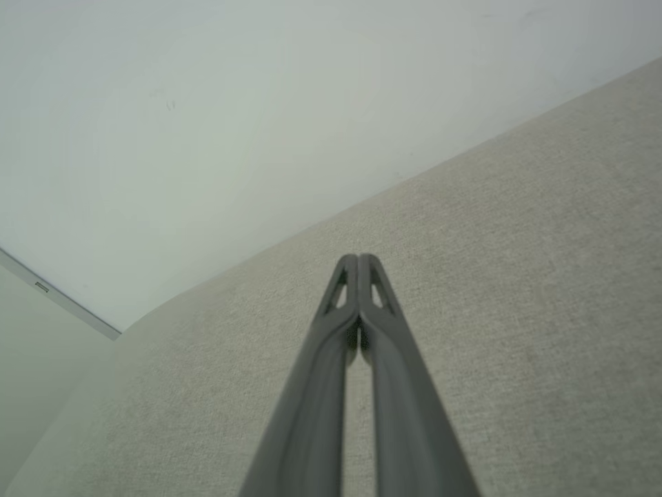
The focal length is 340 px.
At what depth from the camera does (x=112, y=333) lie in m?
1.073

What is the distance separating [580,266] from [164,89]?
2.139 feet

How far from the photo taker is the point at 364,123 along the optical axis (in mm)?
558

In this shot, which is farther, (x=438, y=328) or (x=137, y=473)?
(x=137, y=473)

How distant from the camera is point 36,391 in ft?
3.102

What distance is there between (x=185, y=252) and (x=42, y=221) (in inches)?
14.25

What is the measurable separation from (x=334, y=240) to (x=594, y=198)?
261 millimetres

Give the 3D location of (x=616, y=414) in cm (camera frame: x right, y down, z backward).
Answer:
(12.3, 7.2, -13.3)

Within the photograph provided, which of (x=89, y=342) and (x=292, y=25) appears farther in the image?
(x=89, y=342)

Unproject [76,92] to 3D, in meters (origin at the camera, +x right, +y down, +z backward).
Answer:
(-0.457, -0.282, -0.619)

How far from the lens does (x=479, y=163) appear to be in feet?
1.149

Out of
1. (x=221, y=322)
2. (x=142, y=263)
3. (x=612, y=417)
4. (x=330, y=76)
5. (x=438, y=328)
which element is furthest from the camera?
(x=142, y=263)

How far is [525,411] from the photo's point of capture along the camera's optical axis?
0.509 feet

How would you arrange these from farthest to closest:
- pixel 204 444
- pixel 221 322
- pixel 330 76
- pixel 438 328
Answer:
pixel 330 76 → pixel 221 322 → pixel 204 444 → pixel 438 328

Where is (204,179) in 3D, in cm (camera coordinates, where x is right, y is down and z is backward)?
(-24.9, -13.8, -68.1)

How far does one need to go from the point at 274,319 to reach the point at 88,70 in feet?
1.897

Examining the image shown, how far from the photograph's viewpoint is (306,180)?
0.642m

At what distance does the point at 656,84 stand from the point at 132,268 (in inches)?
40.19

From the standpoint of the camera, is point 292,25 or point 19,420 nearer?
point 292,25

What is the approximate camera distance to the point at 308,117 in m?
0.570

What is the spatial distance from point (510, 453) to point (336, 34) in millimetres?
538

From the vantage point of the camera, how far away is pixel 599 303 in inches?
6.59

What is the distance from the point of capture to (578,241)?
0.202 m
